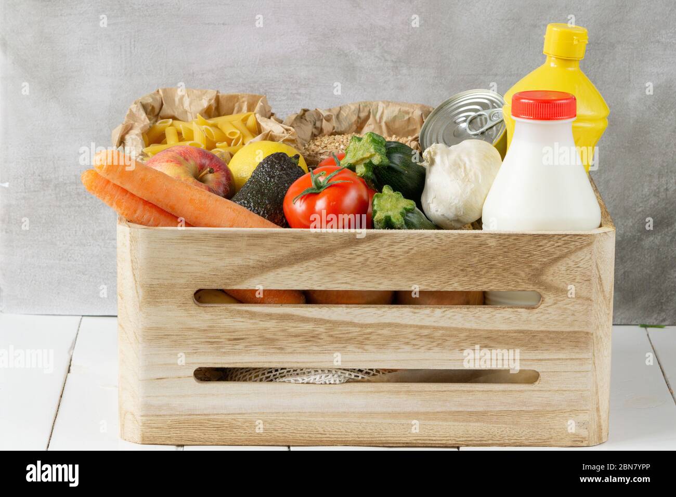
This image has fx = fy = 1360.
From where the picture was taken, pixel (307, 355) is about 38.0in away.
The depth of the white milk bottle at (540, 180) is 37.1in.
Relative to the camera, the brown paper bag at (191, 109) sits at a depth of 48.6in.
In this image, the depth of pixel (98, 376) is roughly 45.1in.
